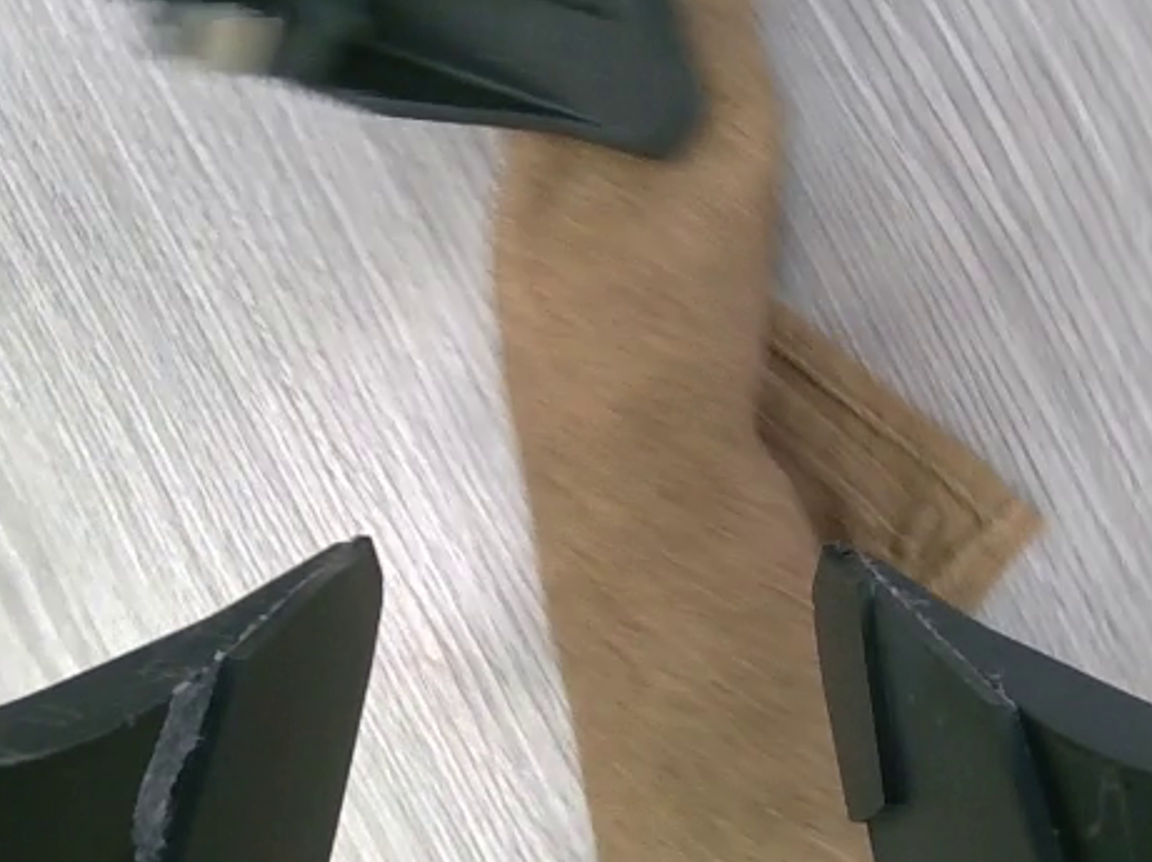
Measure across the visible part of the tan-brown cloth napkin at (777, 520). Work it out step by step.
Actual span ≈ 10.1 cm
Opposite edges: (540, 564), (997, 481)
Span in pixels = √((997 − 540)² + (564 − 481)²) = 464 px
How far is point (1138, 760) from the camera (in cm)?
6.9
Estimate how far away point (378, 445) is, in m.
0.229
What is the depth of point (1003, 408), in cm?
21.1
